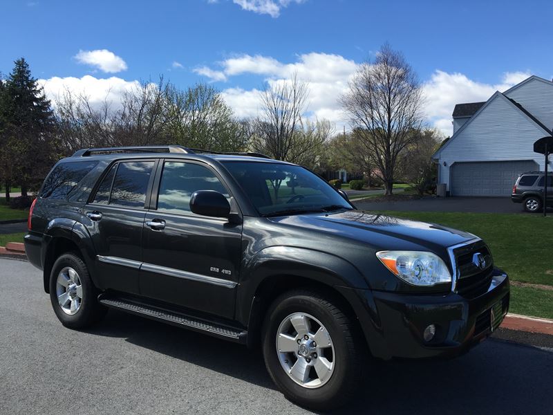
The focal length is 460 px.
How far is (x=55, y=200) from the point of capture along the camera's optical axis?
5375mm

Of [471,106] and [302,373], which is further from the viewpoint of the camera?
[471,106]

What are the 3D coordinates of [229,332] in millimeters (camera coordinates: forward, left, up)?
(3641, 377, -993)

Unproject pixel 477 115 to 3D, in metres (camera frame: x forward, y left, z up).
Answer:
(31.08, -13.70, 6.27)

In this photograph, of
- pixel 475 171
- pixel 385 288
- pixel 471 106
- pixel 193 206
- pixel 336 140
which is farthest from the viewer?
pixel 336 140

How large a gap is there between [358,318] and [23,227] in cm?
1747

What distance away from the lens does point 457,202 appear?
25641 millimetres

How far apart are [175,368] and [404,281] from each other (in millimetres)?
2188

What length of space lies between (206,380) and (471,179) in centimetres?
3083

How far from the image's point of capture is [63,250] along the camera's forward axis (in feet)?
17.5

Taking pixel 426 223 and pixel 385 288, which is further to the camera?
pixel 426 223

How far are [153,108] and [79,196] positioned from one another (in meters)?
12.8

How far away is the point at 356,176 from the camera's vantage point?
234 ft

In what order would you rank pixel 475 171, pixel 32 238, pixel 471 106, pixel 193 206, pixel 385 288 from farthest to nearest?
1. pixel 471 106
2. pixel 475 171
3. pixel 32 238
4. pixel 193 206
5. pixel 385 288

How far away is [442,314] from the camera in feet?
9.67

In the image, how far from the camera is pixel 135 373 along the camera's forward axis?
387 cm

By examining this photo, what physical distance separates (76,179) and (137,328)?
1860 millimetres

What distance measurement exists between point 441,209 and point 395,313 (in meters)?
19.2

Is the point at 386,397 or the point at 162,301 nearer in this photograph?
the point at 386,397

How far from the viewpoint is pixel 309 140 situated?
25281 millimetres

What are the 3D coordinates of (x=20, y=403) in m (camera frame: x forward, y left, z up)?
(3.30, 1.85, -1.41)

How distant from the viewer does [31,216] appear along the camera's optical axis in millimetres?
5633

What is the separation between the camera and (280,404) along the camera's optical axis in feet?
11.0
